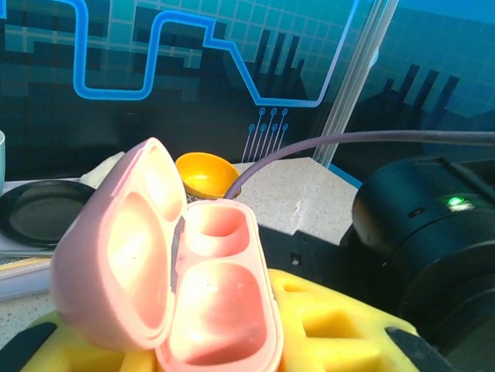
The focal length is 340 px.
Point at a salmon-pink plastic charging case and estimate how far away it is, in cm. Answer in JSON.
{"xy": [155, 271], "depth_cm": 6.5}
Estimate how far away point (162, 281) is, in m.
0.064
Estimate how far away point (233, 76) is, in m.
0.681
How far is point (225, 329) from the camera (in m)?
0.061
